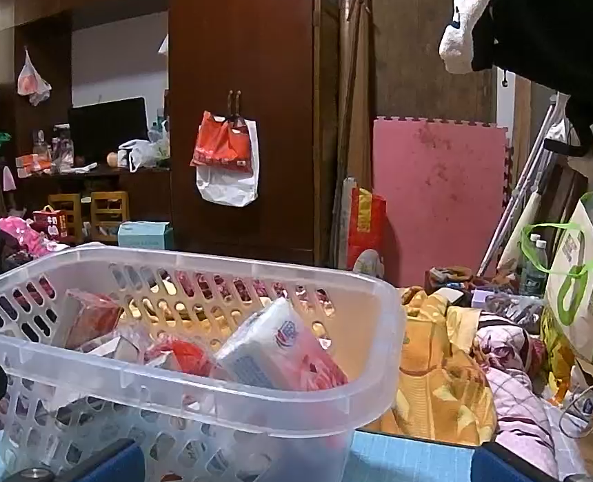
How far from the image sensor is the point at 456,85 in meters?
2.648

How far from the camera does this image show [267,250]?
101.25 inches

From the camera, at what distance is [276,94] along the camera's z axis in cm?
242.0

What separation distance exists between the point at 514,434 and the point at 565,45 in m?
0.880

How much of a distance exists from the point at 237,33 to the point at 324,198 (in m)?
0.940

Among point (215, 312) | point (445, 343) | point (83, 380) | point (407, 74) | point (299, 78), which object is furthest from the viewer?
point (407, 74)

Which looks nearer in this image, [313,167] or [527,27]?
[527,27]

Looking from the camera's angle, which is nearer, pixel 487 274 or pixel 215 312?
pixel 215 312

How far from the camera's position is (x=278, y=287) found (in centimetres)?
38.1

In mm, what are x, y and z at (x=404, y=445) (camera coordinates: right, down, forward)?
(83, 154, 365)

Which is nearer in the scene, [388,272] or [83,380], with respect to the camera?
[83,380]

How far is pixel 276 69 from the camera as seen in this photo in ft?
7.849

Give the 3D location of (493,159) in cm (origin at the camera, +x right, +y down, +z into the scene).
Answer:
(103.3, -45.8, 258.6)

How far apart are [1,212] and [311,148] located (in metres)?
1.964

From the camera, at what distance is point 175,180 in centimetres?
265.0

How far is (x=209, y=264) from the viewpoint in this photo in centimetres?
39.5

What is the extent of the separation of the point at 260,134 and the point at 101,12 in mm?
1415

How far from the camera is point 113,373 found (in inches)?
8.47

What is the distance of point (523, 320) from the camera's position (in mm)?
1238

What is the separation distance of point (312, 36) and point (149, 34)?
4.051ft

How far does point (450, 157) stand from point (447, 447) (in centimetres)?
246.2

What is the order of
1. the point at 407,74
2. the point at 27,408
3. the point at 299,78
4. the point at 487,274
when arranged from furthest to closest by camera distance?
the point at 407,74
the point at 299,78
the point at 487,274
the point at 27,408

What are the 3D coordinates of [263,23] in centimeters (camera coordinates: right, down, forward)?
(-16.4, -107.1, 236.1)
